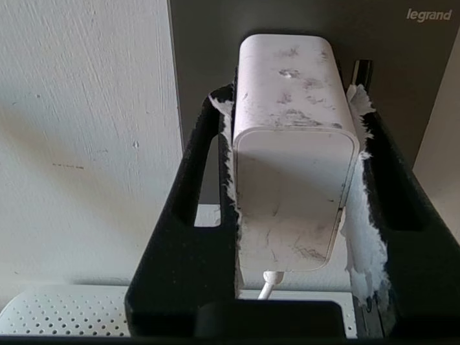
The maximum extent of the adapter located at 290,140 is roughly 7.2 centimetres.
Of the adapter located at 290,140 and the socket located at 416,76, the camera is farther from the socket.
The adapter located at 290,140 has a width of 3.0 centimetres.
